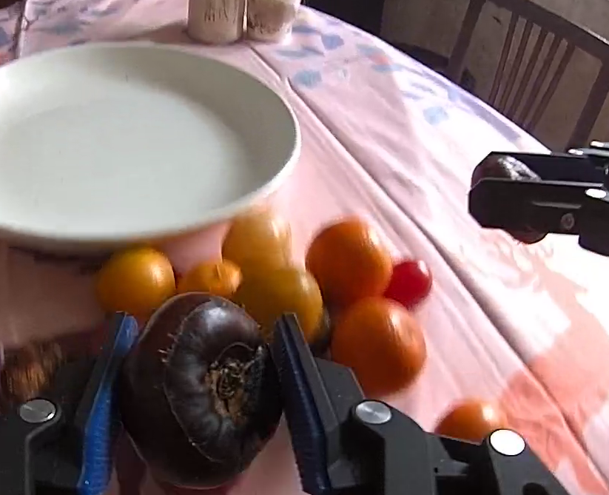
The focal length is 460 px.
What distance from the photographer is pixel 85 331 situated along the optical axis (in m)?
0.196

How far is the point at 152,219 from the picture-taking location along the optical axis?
247 millimetres

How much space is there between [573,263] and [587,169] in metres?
0.173

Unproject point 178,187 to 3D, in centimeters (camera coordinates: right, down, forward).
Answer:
(-7.8, -3.7, 27.3)

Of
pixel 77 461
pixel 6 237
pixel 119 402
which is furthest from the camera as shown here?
pixel 6 237

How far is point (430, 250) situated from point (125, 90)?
0.272 meters

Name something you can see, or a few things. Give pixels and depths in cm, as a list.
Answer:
- empty white plate (110, 138): 29.7 cm
- dark purple round fruit (203, 394): 9.0 cm
- chair (536, 75): 82.2 cm

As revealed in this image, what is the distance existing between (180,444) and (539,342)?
0.241 meters

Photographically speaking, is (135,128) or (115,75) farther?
(115,75)

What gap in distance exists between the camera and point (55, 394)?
0.260ft

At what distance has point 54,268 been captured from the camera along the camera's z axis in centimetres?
21.5

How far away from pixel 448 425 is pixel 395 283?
0.083 metres

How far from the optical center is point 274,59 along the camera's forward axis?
0.453m

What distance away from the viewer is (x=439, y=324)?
249 mm

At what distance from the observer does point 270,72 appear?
434mm

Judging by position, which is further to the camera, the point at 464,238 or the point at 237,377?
the point at 464,238

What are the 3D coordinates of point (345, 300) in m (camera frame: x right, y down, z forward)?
(0.021, 0.026, 0.222)

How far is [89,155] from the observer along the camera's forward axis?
278mm
